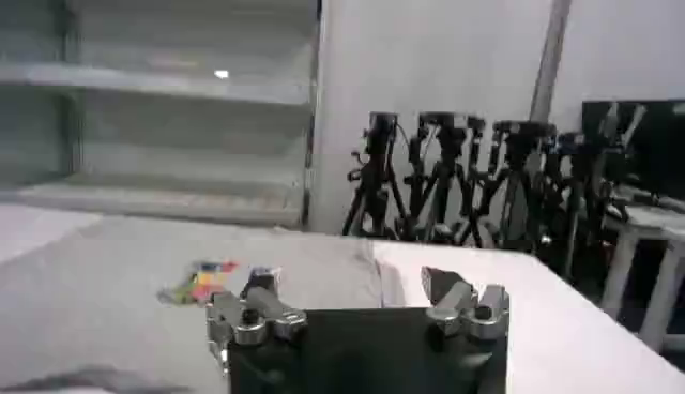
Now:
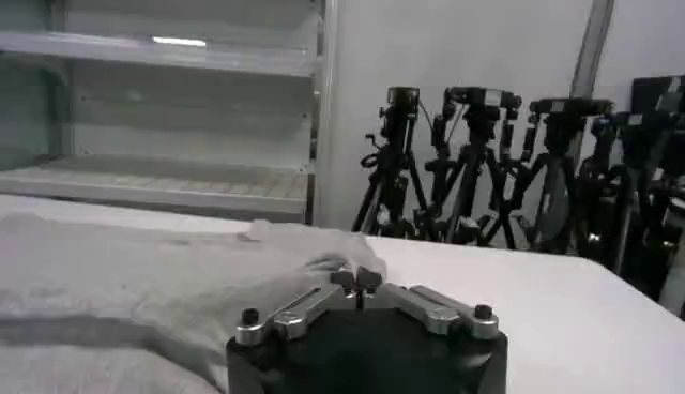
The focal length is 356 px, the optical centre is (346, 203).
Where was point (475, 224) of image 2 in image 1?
[448, 229]
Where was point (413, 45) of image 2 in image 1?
[392, 71]
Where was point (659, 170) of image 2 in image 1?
[602, 181]
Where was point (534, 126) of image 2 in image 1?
[497, 144]
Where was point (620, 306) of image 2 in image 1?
[540, 285]
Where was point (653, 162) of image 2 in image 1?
[596, 174]
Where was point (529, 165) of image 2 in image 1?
[494, 178]
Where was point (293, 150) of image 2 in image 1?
[286, 167]
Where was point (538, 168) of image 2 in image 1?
[501, 181]
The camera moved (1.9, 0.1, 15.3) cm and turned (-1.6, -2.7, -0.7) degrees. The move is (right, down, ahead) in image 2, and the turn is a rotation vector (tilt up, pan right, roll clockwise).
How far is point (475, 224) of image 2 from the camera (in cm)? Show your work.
Same point in image 1: (448, 229)
Lens distortion: small
With the camera's turn undone = (448, 229) rotated by (1.6, 2.7, 0.7) degrees = (466, 221)
Parallax in x = 466 - 475 = -9 px, too small to triangulate
Depth ~ 120.9 cm
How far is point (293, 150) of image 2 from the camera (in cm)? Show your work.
Same point in image 1: (286, 167)
Lens distortion: small
With the camera's turn undone = (286, 167) rotated by (1.6, 2.7, 0.7) degrees = (303, 157)
Parallax in x = 303 - 293 = 10 px
Pixels from centre = 303 - 346 = -43 px
Depth = (focal length * move right - pixels from centre * move ahead) / parallax = (356 * 1.9 - (-43) * 15.3) / 10 = (676.4 - (-657.9)) / 10 = 1334.3 / 10 = 133.4 cm
